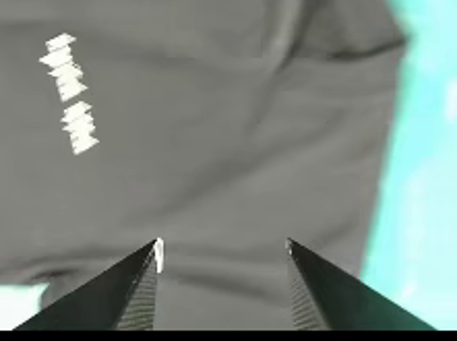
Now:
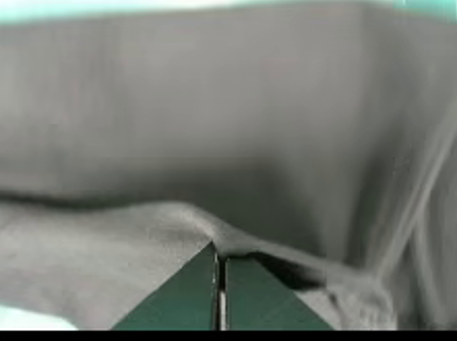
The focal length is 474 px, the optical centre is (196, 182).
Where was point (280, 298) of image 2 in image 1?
on the gripper
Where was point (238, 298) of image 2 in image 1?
on the gripper
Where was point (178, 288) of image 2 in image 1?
on the gripper
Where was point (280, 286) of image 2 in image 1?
on the gripper
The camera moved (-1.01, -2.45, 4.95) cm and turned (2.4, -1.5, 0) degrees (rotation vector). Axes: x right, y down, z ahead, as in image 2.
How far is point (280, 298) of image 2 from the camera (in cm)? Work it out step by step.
Same point in image 1: it moves with the camera, so can't triangulate
Depth by eye ≈ 11.7 cm
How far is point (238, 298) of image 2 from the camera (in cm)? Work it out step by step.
Same point in image 1: it moves with the camera, so can't triangulate
Depth by eye ≈ 12.2 cm
